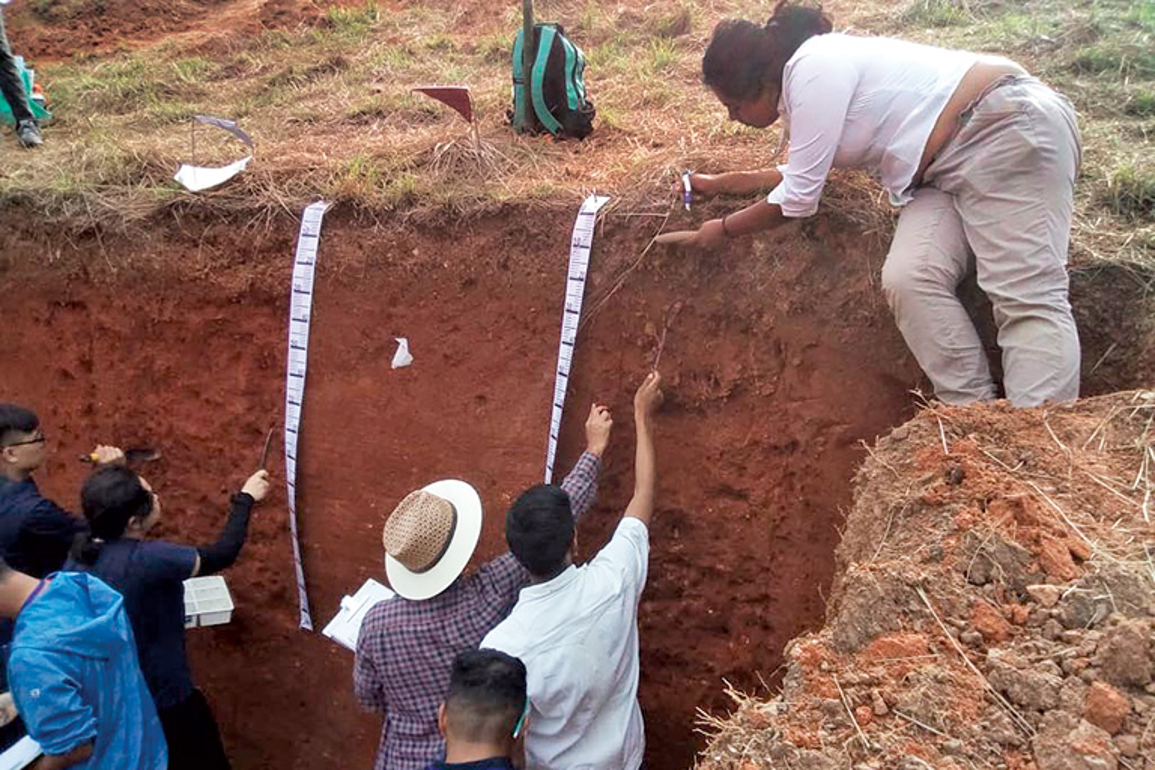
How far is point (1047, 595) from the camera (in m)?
2.129
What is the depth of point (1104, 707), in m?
1.843
